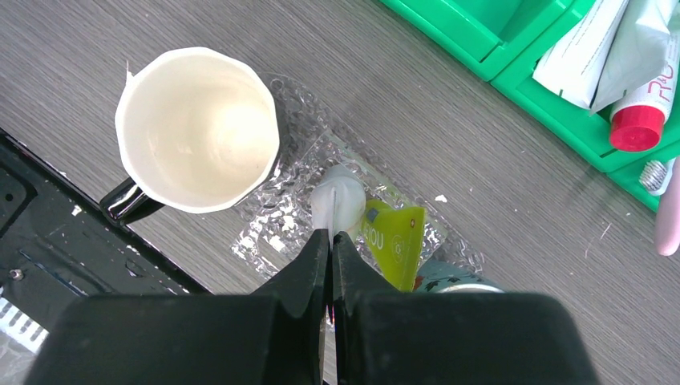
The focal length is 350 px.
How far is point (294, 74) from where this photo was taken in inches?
11.36

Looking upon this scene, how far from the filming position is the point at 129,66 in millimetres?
284

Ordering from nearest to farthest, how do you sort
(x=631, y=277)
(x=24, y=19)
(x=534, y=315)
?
1. (x=534, y=315)
2. (x=24, y=19)
3. (x=631, y=277)

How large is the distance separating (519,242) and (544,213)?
3.4 cm

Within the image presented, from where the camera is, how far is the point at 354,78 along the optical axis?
0.290 meters

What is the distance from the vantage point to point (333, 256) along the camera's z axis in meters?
0.113

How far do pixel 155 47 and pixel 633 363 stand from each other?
1.673ft

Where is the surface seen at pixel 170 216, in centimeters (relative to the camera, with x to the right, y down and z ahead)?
(-14.1, 1.6, 29.5)

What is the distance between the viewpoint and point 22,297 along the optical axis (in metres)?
0.292

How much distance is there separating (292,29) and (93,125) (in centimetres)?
18.4

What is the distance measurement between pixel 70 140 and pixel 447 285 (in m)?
0.315

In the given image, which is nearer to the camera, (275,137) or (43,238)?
(275,137)

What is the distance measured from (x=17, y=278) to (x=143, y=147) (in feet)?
0.729

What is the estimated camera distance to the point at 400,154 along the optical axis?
29.7 cm

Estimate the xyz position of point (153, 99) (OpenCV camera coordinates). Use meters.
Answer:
(-0.094, -0.050, 0.178)

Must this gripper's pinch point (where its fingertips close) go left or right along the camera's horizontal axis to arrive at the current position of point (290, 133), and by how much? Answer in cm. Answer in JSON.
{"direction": "left", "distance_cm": 3.5}

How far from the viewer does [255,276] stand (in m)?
0.301

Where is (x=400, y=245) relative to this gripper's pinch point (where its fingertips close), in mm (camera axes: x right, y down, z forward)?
(34, 5, 17)

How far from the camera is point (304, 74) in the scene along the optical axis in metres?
0.289

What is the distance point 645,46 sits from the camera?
0.717 ft

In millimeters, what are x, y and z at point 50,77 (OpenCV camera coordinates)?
(-234, -98, 282)

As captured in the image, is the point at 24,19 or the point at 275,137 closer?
the point at 275,137

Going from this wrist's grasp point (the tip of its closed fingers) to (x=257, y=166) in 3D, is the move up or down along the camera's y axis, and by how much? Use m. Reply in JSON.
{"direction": "up", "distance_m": 0.042}

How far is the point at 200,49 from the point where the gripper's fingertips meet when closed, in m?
0.114

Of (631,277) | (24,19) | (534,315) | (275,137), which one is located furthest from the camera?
(631,277)

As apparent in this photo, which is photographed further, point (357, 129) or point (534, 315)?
point (357, 129)

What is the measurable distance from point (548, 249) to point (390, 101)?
19.3 centimetres
